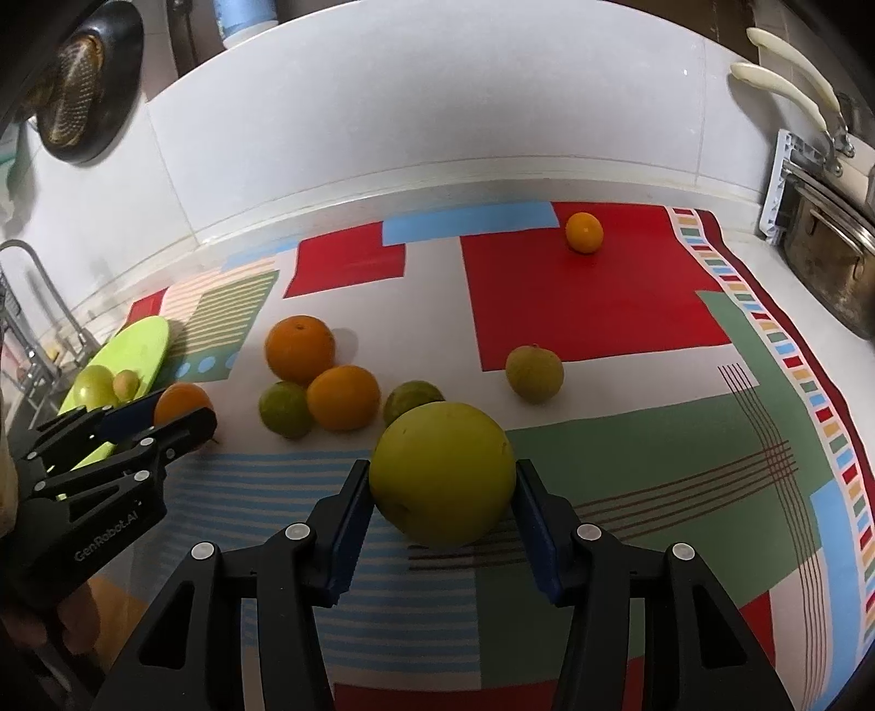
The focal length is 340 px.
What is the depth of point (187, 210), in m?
0.265
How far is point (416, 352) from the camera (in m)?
0.192
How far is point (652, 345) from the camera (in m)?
0.173
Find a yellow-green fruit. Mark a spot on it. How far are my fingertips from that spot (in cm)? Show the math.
Where the fingertips would meet: at (445, 468), depth ≈ 12.9 cm
Yellow-green fruit: at (442, 475), depth ≈ 8.9 cm
Forward = object depth - fingertip depth = 8.9 - 12.9 = -4.0 cm
Right of the fingertips ≈ -0.1 cm
Down from the fingertips ≈ -1.0 cm
Distance = √(forward² + right² + down²) = √((-4.0)² + (-0.1)² + (-1.0)²) = 4.1 cm
